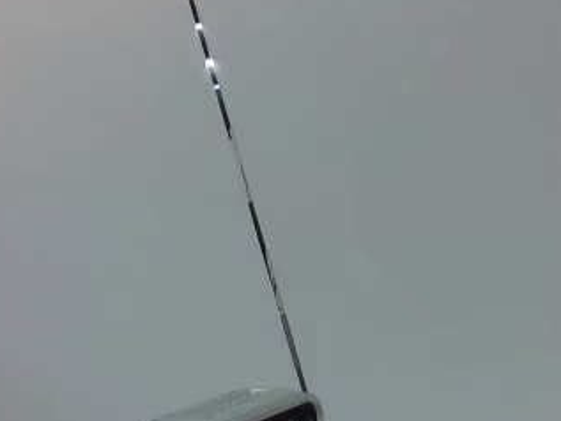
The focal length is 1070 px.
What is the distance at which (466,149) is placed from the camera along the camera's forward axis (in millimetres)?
854

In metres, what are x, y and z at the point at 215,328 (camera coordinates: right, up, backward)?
(-0.051, -0.092, -0.833)

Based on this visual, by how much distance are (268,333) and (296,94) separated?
188 millimetres

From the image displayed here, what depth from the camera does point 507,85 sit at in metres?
0.858

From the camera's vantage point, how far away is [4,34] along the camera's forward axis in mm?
831

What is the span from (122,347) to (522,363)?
1.042ft

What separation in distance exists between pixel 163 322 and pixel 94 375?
0.217 feet

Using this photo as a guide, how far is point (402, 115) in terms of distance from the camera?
2.794 ft

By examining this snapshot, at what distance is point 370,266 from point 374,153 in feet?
0.294

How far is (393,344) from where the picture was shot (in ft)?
2.766

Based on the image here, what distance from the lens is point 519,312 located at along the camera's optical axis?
0.851 m

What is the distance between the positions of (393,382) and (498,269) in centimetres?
12.4

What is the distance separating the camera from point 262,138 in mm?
843

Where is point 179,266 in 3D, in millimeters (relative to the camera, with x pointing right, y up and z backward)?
(-78, -43, -833)

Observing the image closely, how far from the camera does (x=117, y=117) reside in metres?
0.834

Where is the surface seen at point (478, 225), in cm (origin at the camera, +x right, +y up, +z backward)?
(15.8, -1.2, -85.2)

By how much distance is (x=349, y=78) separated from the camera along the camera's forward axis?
85.0 cm

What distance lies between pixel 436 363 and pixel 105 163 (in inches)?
11.90
